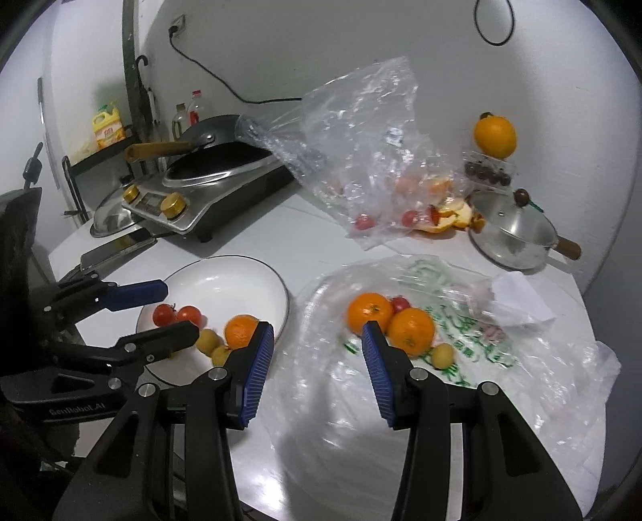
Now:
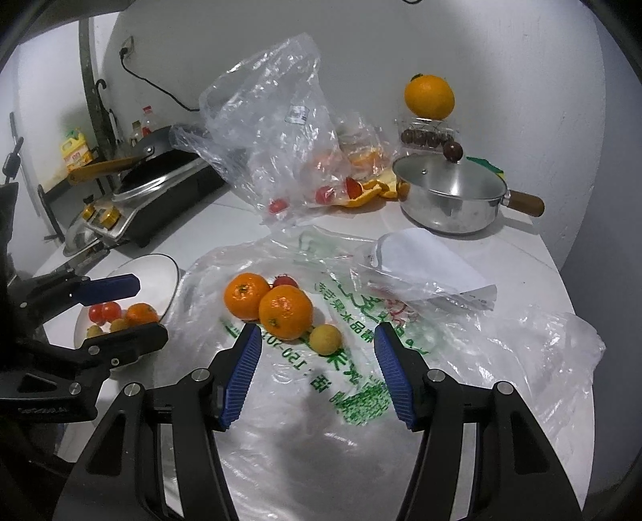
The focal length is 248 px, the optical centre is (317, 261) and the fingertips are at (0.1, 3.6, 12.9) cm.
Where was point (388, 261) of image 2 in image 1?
[498, 295]
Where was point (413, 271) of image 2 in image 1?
[512, 304]
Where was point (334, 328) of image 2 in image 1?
[450, 346]
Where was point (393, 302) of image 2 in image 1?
[489, 326]
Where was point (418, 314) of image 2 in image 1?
[506, 336]
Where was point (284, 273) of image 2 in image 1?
[399, 294]
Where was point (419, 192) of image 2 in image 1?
[492, 229]
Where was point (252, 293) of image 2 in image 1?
[383, 313]
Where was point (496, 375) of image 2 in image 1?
[555, 383]
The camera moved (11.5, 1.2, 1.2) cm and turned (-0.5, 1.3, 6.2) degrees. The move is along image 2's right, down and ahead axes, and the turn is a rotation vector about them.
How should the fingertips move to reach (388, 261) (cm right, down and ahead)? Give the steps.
Same point in image 1: (498, 295)
Lens distortion: too large to triangulate
Estimated depth: about 17.2 cm
Right of the camera: about 5.1 cm
Down from the camera: about 0.0 cm
From the fingertips = (right, down, depth) - fingertips = (5.1, 0.0, 17.2) - (0.1, 3.6, 12.9) = (5.0, -3.6, 4.3) cm
Between the fingers? no
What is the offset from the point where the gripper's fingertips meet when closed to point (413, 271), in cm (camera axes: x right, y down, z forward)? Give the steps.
Same point in image 1: (512, 304)
Lens distortion: too large to triangulate
Estimated depth: about 16.6 cm
Right of the camera: about 6.8 cm
Down from the camera: about 0.7 cm
From the fingertips = (right, down, depth) - fingertips = (6.8, 0.7, 16.6) - (0.1, 3.6, 12.9) = (6.7, -2.9, 3.7) cm
Between the fingers? no
